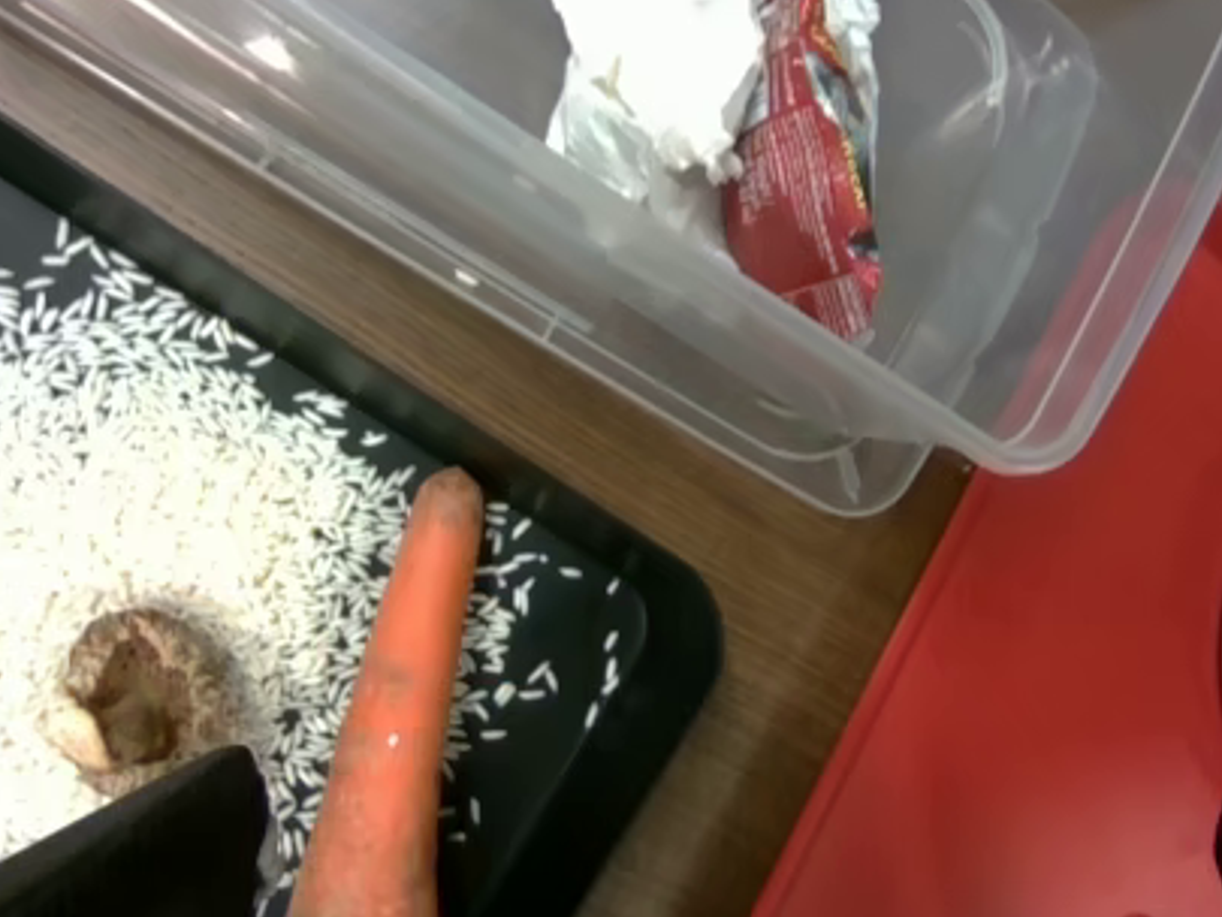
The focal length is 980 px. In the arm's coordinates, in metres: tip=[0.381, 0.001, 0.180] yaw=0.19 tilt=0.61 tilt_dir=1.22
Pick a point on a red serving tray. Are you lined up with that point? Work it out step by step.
Red serving tray: at (1003, 837)
Going straight down, the gripper lands at: (519, 610)
Error right in the image: about 0.158 m
Error up in the image: about -0.079 m
Image right, in the arm's axes = (cos(yaw), sin(yaw)) = (cos(0.19), sin(0.19)) = (0.982, 0.189)
Image up, in the arm's axes = (-sin(yaw), cos(yaw)) = (-0.189, 0.982)
Move = error right * image right + error up * image up = 0.158 * (0.982, 0.189) + (-0.079) * (-0.189, 0.982) = (0.170, -0.048) m
Goal = tip + move = (0.381, 0.001) + (0.170, -0.048) = (0.551, -0.047) m
Distance to move = sqrt(0.170^2 + (-0.048)^2) = 0.177 m
Lined up (within 0.02 m)? 0.177 >= 0.02, so no
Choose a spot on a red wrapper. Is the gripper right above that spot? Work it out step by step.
Red wrapper: at (801, 239)
Going straight down, the gripper lands at: (519, 610)
Error right in the image: about 0.062 m
Error up in the image: about 0.097 m
Image right, in the arm's axes = (cos(yaw), sin(yaw)) = (cos(0.19), sin(0.19)) = (0.982, 0.189)
Image up, in the arm's axes = (-sin(yaw), cos(yaw)) = (-0.189, 0.982)
Move = error right * image right + error up * image up = 0.062 * (0.982, 0.189) + 0.097 * (-0.189, 0.982) = (0.043, 0.107) m
Goal = tip + move = (0.381, 0.001) + (0.043, 0.107) = (0.424, 0.108) m
Distance to move = sqrt(0.043^2 + 0.107^2) = 0.115 m
Lined up (within 0.02 m)? 0.115 >= 0.02, so no
